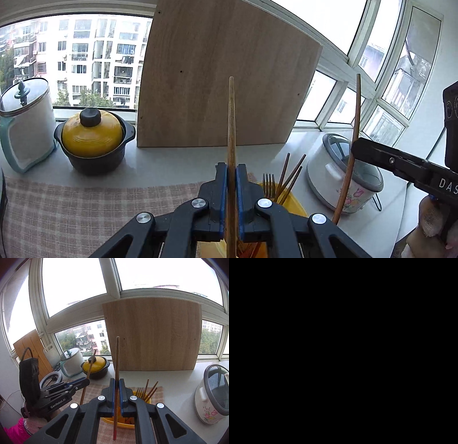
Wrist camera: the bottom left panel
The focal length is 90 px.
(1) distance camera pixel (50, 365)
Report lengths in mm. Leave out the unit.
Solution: 681
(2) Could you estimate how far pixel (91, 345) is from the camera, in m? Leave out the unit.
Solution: 0.694
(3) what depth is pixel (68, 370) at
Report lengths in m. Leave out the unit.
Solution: 0.550
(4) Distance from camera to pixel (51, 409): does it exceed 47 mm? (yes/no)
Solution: yes
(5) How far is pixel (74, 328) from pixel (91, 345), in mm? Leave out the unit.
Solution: 203
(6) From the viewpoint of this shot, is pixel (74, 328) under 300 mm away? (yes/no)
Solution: no
